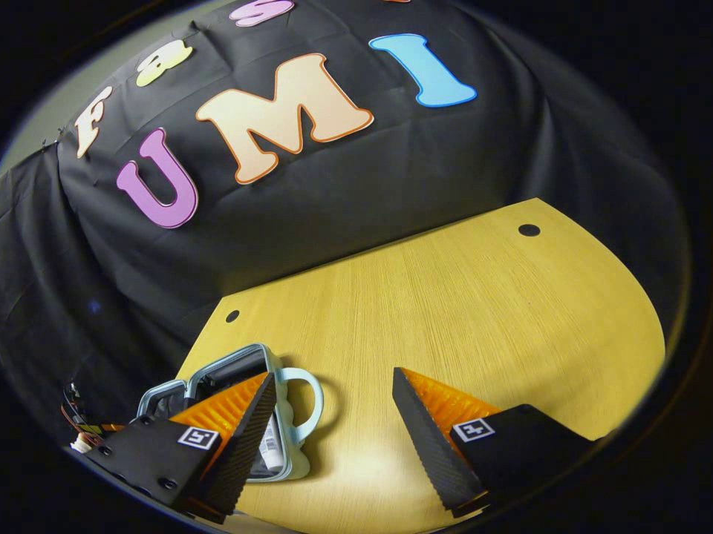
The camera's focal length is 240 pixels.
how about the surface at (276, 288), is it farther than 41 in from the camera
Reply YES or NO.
NO
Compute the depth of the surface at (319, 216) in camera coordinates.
I'd say 57.2 cm.
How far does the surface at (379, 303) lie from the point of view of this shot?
48.9 cm or so.
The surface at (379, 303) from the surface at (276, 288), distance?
Roughly 34.4 cm.
